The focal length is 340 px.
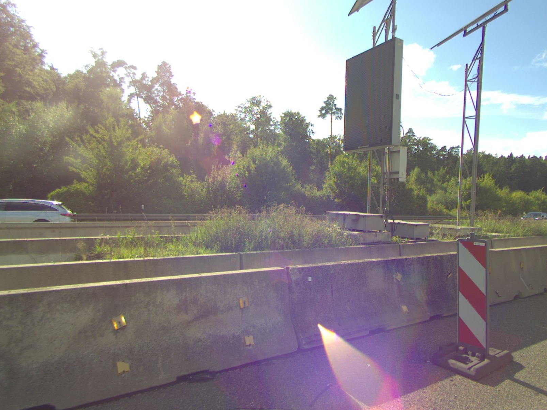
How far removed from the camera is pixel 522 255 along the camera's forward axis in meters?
6.65

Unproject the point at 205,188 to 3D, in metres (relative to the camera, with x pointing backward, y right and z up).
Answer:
(-27.42, -5.54, 1.28)

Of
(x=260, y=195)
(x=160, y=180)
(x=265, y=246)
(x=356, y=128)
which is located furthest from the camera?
(x=260, y=195)

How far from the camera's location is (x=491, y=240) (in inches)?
344

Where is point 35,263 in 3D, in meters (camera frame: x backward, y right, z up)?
(-4.90, -3.59, -0.84)

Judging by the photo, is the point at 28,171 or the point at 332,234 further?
the point at 28,171

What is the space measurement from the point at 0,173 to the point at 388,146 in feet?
119

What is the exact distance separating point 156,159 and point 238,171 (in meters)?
7.28

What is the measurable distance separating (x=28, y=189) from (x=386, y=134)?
37.3 metres

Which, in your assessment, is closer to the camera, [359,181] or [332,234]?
[332,234]

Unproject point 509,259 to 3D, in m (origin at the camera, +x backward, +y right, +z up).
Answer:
(-6.40, 4.34, -0.97)

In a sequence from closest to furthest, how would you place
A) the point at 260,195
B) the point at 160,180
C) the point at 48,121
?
the point at 160,180
the point at 260,195
the point at 48,121

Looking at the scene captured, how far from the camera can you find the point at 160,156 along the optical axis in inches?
1113

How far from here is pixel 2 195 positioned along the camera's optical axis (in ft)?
99.5

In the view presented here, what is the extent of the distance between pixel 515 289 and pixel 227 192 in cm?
2295

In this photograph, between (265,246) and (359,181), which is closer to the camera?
(265,246)

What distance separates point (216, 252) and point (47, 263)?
2.57 metres

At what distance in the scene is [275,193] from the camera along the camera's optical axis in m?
30.2

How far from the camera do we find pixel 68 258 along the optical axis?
5085 millimetres

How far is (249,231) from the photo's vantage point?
5603 millimetres

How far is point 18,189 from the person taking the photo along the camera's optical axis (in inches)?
1283

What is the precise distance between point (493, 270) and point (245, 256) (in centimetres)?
479

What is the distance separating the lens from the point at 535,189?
74.4m
